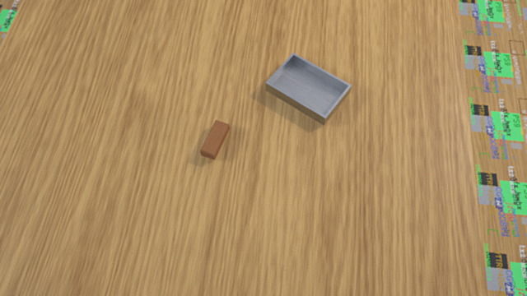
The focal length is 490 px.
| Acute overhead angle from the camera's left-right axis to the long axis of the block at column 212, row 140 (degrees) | 69 |
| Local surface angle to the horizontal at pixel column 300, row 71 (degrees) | 1 |
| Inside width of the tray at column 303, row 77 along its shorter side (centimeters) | 5.3 |
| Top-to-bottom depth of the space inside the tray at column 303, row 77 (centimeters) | 1.3 |
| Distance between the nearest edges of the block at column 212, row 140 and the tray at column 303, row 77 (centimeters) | 7.1 |
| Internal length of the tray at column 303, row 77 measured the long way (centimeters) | 8.1 |
